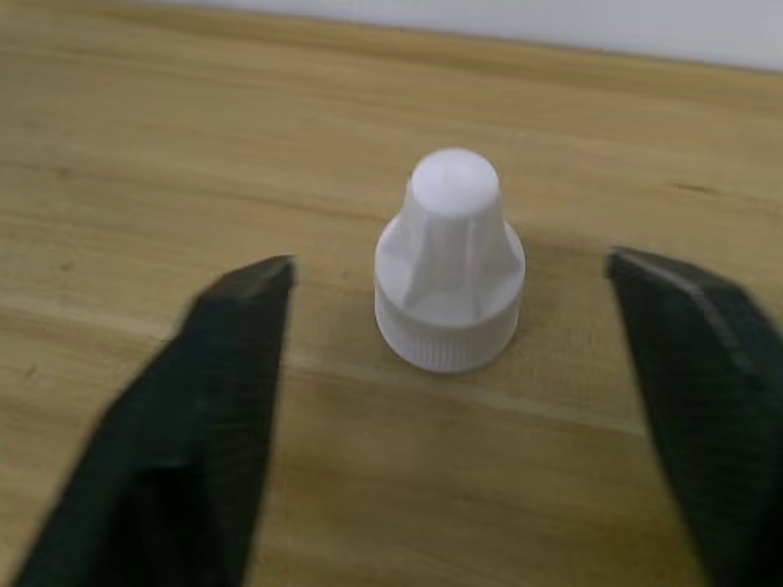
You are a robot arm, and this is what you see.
the cap at pixel (451, 265) distance to camera	9.2 centimetres
the cap at pixel (451, 265) width, estimated	2.4 centimetres
